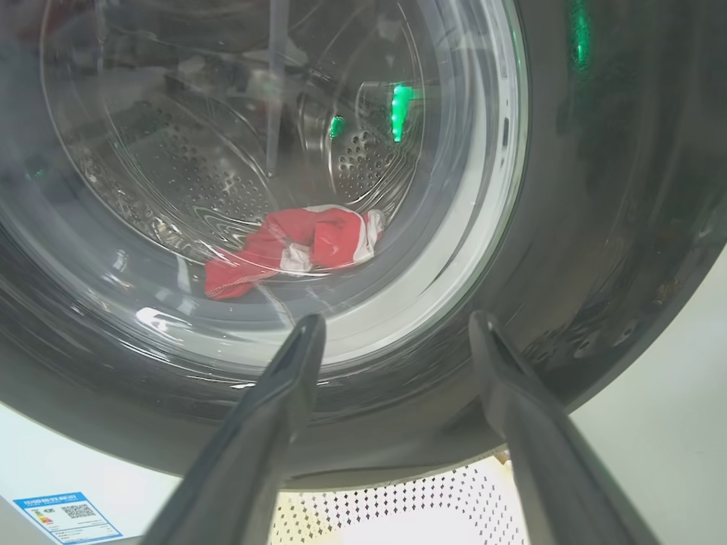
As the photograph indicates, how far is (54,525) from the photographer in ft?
1.316

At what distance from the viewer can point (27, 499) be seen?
1.218 feet

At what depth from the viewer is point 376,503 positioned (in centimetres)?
44.5

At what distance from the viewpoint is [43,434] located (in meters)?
0.326

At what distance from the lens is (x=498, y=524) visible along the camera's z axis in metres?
0.396

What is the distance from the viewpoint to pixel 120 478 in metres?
0.374

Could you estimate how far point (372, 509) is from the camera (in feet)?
1.459
